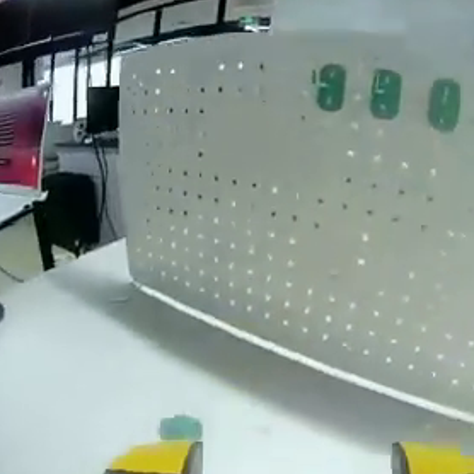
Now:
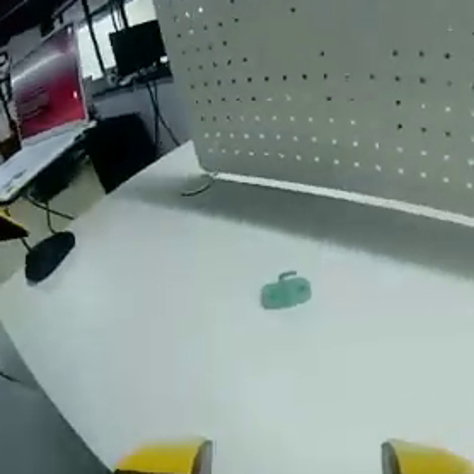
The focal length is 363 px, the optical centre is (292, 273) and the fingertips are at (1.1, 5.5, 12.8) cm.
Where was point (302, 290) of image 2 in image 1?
[195, 430]
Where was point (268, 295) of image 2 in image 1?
[164, 429]
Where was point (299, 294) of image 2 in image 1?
[189, 432]
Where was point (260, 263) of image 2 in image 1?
[159, 393]
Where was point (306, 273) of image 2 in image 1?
[200, 416]
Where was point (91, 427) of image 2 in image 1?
out of view
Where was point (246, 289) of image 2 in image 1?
[144, 416]
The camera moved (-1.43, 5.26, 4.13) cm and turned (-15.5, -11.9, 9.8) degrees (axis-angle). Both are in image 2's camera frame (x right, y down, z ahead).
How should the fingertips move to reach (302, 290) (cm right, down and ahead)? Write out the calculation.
Match in image 1: (195, 430)
Lens distortion: too large to triangulate
Depth by eye ~ 32.1 cm
Right of the camera = (x - centre x) * depth / focal length = (302 - 292) * 32.1 / 363 = 0.9 cm
Down from the camera = (y - centre y) * depth / focal length = (290 - 273) * 32.1 / 363 = 1.5 cm
Offset = (right, down, depth) - fingertips = (0.9, 1.5, 32.1) - (1.1, 5.5, 12.8) = (-0.2, -4.0, 19.3) cm
Would closing now pinch that exact spot? no
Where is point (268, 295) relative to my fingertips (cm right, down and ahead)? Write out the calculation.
Match in image 1: (164, 429)
Lens distortion: too large to triangulate
Depth by eye ~ 32.3 cm
Right of the camera = (x - centre x) * depth / focal length = (268 - 292) * 32.3 / 363 = -2.1 cm
Down from the camera = (y - centre y) * depth / focal length = (295 - 273) * 32.3 / 363 = 2.0 cm
Offset = (right, down, depth) - fingertips = (-2.1, 2.0, 32.3) - (1.1, 5.5, 12.8) = (-3.2, -3.5, 19.5) cm
Would closing now pinch that exact spot? no
